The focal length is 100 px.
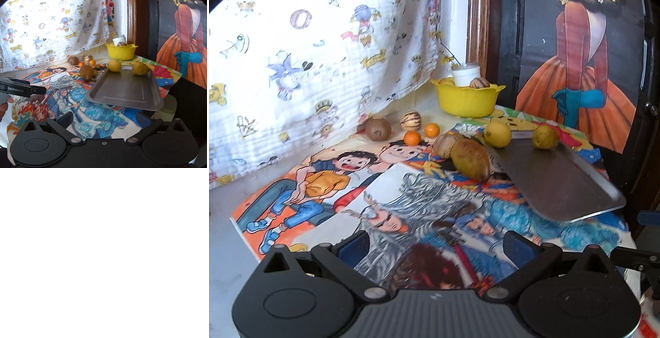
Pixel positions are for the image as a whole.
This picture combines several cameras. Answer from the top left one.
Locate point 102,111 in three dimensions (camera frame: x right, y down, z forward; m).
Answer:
(-0.005, 0.050, 0.213)

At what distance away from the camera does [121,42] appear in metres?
0.492

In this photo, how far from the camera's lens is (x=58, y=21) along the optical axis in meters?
0.357

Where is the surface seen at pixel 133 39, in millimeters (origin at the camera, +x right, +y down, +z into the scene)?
(217, -365, 626)

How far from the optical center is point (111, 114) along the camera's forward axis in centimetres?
20.5

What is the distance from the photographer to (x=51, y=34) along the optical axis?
1.217 feet

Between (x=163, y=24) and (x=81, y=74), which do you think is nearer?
(x=81, y=74)

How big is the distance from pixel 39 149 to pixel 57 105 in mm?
212

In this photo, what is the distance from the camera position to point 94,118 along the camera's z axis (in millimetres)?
197

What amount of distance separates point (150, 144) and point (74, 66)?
51.1 centimetres

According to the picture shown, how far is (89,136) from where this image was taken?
6.32 inches

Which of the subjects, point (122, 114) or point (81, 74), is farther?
point (81, 74)

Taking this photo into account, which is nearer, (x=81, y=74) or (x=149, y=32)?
(x=81, y=74)

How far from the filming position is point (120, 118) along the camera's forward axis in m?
0.194

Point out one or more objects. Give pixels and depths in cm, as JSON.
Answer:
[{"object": "metal tray", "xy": [124, 88], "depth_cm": 30.6}]

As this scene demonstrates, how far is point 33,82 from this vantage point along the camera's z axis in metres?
0.342

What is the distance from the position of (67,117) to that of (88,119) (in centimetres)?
9.5

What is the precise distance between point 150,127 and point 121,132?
104mm
